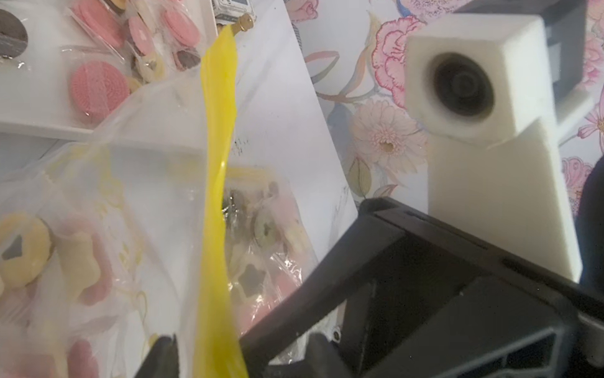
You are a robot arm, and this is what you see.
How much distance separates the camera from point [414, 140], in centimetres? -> About 74.2 centimetres from the camera.
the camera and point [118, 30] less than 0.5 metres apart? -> Yep
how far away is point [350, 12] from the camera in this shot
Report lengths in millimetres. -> Estimated at 730 millimetres.
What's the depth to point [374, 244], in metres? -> Approximately 0.152 metres.
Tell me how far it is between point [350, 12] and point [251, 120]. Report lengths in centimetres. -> About 35.3 centimetres, straight-line.
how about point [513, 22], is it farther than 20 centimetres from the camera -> Nope
